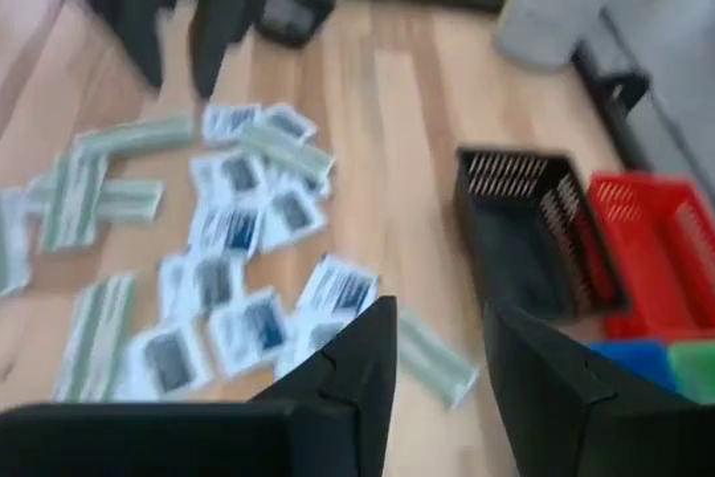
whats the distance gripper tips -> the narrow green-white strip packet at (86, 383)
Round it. 0.26 m
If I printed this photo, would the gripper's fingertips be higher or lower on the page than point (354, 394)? higher
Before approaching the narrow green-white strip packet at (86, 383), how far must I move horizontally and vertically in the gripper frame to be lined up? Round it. left by 0.20 m, then down by 0.12 m
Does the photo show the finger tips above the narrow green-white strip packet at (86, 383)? yes
